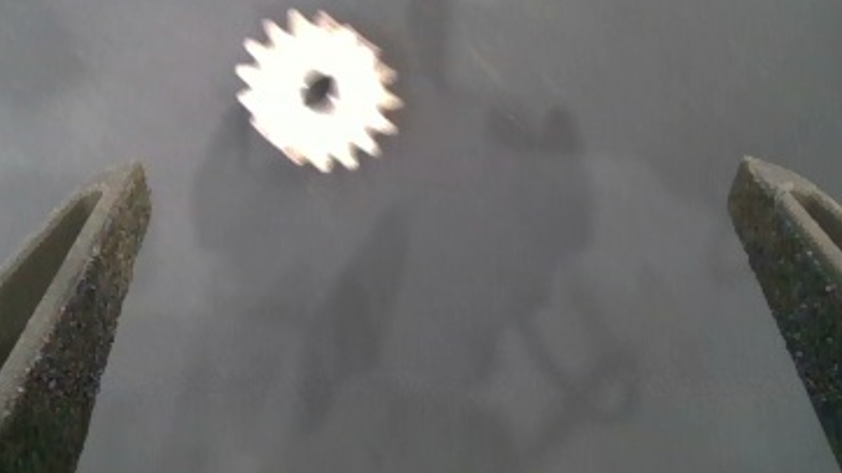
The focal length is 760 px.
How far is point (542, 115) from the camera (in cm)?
24.7
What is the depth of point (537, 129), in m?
0.248
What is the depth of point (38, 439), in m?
0.085
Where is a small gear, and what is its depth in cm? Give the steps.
Location: (316, 96)
Opposite edges: (275, 143), (361, 38)
Span in pixels = √((361 - 275)² + (143 - 38)²) = 136 px
True span ≈ 4.0 cm
Depth = focal length × true span / span in pixels = 760 × 4.0 / 136 = 22.4 cm
